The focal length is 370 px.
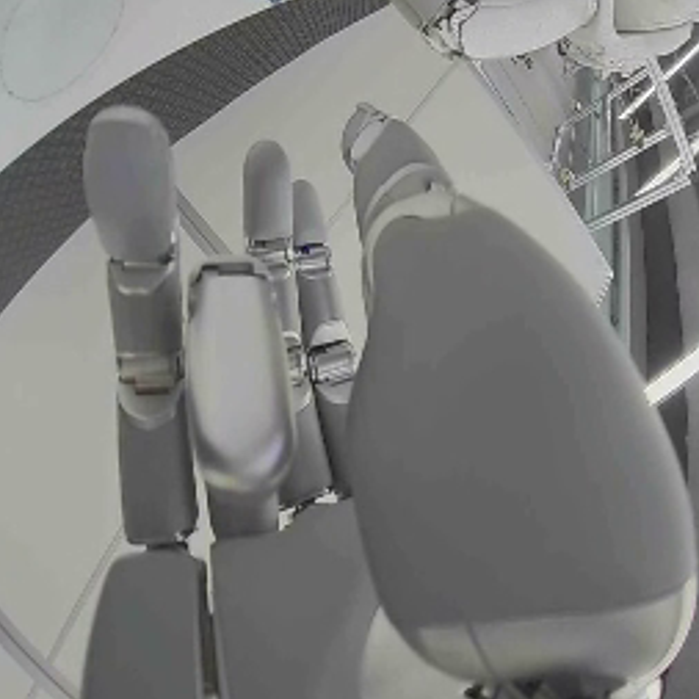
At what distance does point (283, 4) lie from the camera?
0.27 meters

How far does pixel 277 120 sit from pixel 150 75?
0.87 m

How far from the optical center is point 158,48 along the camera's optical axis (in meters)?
0.19

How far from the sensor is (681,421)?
172.4cm

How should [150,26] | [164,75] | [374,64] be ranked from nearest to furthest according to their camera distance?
[150,26], [164,75], [374,64]

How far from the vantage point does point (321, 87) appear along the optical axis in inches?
38.17

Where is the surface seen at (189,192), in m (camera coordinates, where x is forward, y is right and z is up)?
(0.981, -0.468, 0.343)

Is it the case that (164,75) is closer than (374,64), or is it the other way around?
(164,75)

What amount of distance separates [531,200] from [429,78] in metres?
0.49

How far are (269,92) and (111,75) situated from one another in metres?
0.92

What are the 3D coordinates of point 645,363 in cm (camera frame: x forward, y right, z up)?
(215.8, 211.4, -16.2)

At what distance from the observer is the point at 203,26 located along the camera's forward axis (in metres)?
0.20

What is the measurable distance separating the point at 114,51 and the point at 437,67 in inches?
42.28

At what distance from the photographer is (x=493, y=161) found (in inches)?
42.46

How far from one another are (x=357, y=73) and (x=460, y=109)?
1.108 ft

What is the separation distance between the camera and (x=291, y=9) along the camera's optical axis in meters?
0.29

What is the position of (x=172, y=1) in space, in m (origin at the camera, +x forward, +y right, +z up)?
(0.161, -0.108, 0.151)

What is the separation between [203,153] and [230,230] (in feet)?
0.65

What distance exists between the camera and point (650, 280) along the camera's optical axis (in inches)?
91.62

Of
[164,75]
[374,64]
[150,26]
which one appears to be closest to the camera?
[150,26]

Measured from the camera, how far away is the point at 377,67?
0.97 meters

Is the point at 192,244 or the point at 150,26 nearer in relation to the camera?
the point at 150,26
